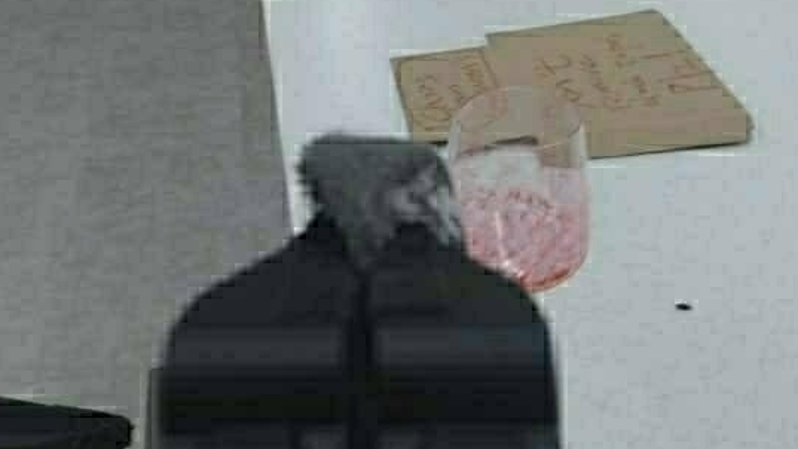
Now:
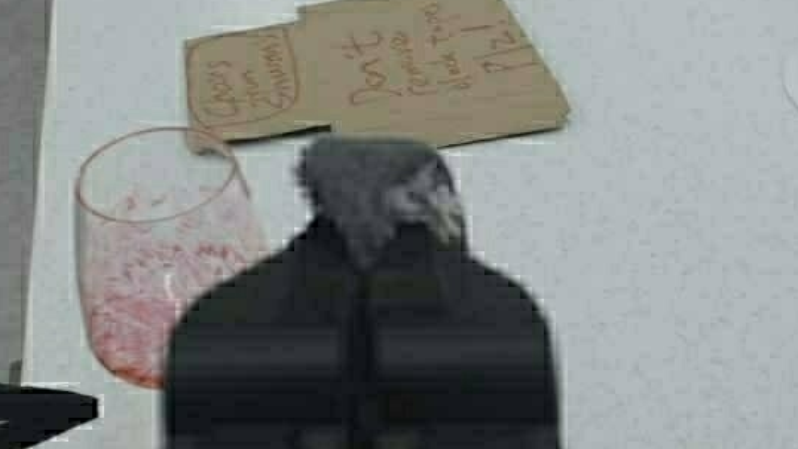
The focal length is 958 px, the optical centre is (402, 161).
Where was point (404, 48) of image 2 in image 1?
[593, 70]
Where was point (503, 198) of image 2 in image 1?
[702, 198]
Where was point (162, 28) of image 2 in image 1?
[367, 48]
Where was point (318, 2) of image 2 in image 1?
[506, 30]
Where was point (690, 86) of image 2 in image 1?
out of view
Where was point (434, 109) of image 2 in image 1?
[629, 122]
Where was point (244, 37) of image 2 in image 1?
[445, 57]
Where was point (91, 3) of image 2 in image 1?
[299, 25]
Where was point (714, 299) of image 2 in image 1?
out of view
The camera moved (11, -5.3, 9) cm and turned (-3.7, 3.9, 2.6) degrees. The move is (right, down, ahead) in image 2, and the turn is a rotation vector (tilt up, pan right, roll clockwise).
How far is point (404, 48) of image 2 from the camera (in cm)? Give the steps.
In image 1: (593, 70)
Lens distortion: small
Without the rotation = (593, 70) rotated by (3.7, -3.9, -2.6) degrees = (522, 1)
Shift in x = 522 − 404 = 118 px
Pixels from centre = 522 − 402 = 120 px
Depth = (focal length × move right − pixels from centre × move ahead) / shift = (958 × 11 − 120 × 9) / 118 = (10538 − 1080) / 118 = 9458 / 118 = 80.2 cm
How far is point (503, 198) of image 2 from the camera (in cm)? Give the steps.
In image 1: (702, 198)
Lens distortion: small
Without the rotation = (702, 198) rotated by (3.7, -3.9, -2.6) degrees = (632, 124)
Shift in x = 632 − 503 = 129 px
Pixels from centre = 632 − 402 = 230 px
Depth = (focal length × move right − pixels from centre × move ahead) / shift = (958 × 11 − 230 × 9) / 129 = (10538 − 2070) / 129 = 8468 / 129 = 65.6 cm
